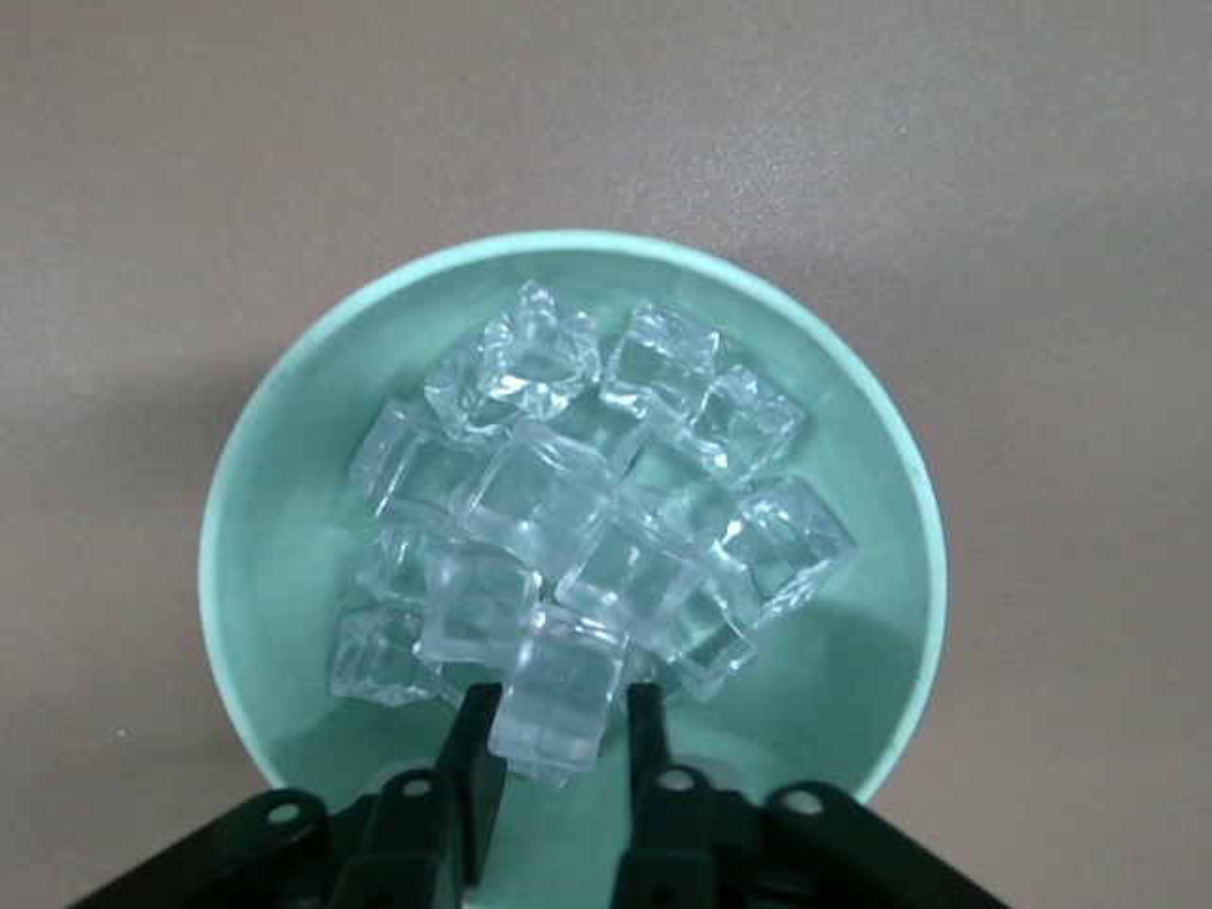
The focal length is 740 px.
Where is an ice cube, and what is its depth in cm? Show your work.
Location: (540, 345)
Endpoints: (489, 324), (586, 387)
Apparent size = √((586 - 489)² + (387 - 324)²) = 116 px
Physical size ≈ 2.3 cm
Distance from the camera = focal length · physical size / apparent size = 740 · 2.3 / 116 = 14.7 cm
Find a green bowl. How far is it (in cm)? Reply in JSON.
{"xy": [826, 709], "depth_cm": 14.7}
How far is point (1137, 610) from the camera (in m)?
0.186
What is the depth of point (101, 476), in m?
0.182
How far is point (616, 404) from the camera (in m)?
0.146
